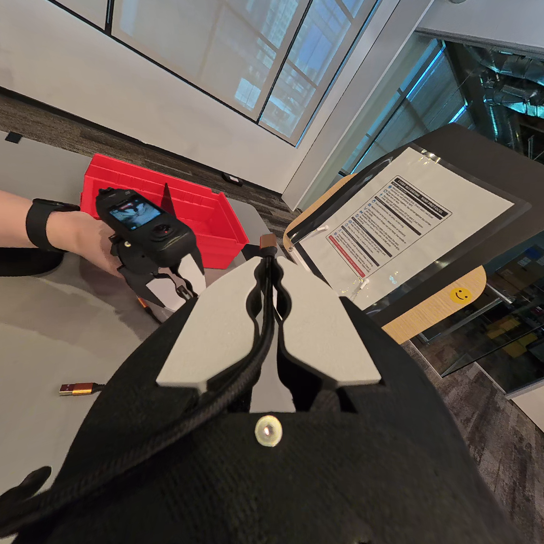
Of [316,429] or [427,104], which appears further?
[427,104]

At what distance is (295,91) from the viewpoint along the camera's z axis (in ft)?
9.31

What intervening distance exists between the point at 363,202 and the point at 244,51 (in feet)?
9.47

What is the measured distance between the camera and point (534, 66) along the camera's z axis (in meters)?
2.38

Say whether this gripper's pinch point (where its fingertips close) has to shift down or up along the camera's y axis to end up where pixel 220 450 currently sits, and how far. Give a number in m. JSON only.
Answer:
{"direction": "down", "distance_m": 0.044}

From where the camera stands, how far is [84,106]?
6.897 ft

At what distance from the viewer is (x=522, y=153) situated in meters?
4.44

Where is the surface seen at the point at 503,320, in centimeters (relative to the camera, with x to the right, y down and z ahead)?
(444.2, 94.0, 438.7)

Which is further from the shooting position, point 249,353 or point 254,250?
point 254,250

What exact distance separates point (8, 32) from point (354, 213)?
2.90m

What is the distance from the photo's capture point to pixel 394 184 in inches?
17.19

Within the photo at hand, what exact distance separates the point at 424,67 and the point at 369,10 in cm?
138.2

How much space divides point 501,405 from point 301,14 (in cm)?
468.5

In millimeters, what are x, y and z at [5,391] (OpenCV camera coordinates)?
(-282, 127, 241)

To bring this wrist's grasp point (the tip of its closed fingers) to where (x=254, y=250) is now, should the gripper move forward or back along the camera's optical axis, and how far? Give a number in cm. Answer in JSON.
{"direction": "forward", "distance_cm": 56.1}

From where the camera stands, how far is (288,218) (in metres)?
3.33

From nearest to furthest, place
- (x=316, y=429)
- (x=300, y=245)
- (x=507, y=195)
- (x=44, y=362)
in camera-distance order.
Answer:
(x=316, y=429) → (x=44, y=362) → (x=507, y=195) → (x=300, y=245)

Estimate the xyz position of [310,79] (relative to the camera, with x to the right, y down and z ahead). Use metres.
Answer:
(0.480, -2.377, 2.814)

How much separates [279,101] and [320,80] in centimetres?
58.8

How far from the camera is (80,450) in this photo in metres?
0.05

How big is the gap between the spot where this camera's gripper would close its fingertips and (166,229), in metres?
0.11

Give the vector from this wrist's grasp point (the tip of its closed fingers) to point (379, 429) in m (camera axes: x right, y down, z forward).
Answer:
(0.025, 0.042, -0.095)

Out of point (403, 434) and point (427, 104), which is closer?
point (403, 434)

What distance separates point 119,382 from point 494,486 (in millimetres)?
2593

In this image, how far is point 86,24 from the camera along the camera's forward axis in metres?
1.79

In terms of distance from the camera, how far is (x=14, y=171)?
447mm

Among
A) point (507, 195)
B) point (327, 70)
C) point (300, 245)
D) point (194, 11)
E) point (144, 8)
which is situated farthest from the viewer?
point (327, 70)
